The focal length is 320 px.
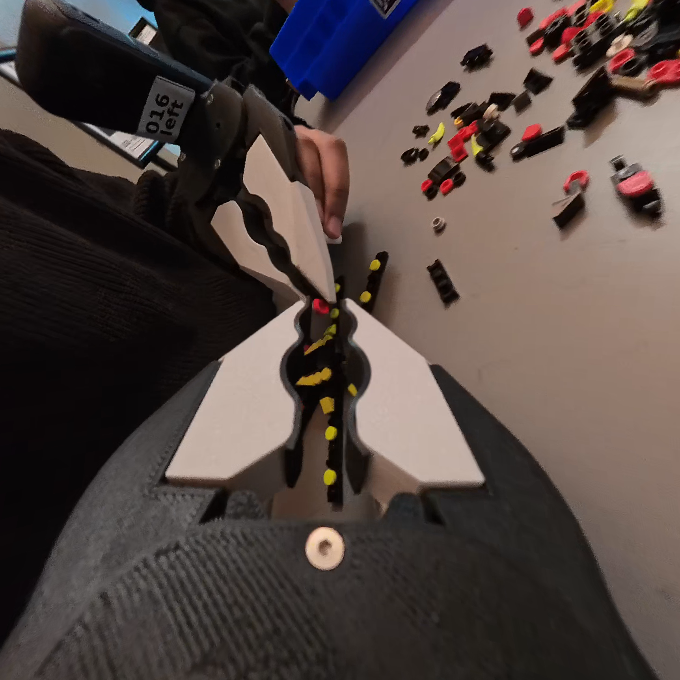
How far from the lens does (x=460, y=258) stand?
175 mm

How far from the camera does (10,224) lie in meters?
0.224

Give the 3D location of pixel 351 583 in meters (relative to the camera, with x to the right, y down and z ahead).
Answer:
(0.002, 0.035, 0.048)

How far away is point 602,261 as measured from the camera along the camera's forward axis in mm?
124

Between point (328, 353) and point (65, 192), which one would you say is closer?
point (328, 353)

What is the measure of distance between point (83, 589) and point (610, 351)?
15.0 centimetres

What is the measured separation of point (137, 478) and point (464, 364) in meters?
0.133

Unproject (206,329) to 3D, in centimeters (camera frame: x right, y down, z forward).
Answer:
(-12.9, -1.1, 29.9)

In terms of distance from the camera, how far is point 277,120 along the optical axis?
0.533 feet

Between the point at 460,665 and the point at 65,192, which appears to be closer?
the point at 460,665

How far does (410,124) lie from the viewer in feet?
0.872

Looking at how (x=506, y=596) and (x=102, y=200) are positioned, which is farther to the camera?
(x=102, y=200)

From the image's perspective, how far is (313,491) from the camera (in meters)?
0.197

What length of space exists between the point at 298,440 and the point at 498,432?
0.152ft

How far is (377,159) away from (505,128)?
135mm

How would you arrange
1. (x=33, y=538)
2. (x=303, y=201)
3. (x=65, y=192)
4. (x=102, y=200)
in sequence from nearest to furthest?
(x=303, y=201)
(x=33, y=538)
(x=65, y=192)
(x=102, y=200)

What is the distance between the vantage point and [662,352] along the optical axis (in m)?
0.103

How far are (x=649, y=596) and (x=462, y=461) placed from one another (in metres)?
0.071

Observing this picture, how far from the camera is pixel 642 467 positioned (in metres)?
0.098

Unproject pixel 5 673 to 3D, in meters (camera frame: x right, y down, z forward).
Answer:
(-0.043, 0.043, 0.041)

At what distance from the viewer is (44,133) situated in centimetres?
244.6

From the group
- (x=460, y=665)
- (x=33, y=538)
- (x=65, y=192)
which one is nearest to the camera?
(x=460, y=665)

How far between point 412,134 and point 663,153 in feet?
0.586
